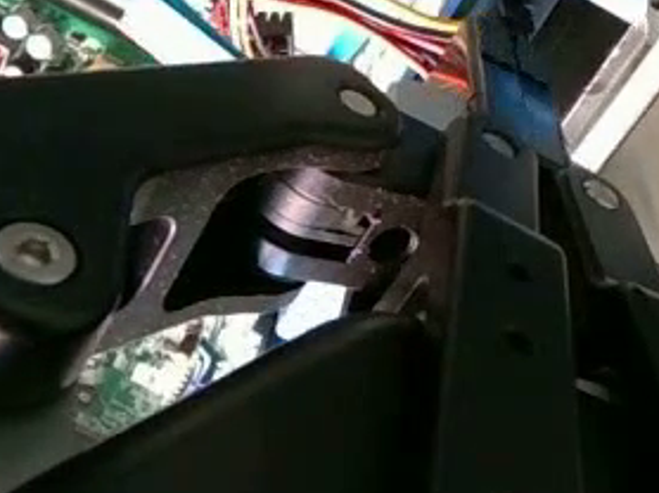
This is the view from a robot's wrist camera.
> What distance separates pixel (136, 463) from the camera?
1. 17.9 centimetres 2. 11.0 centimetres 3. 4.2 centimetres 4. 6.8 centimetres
4
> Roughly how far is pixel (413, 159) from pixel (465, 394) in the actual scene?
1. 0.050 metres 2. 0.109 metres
1
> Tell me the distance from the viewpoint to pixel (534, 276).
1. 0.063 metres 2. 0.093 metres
2
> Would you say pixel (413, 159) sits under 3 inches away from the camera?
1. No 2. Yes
1
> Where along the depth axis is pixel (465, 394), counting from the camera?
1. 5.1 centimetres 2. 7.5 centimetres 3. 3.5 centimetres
2
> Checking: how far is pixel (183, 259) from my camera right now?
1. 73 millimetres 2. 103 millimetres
2
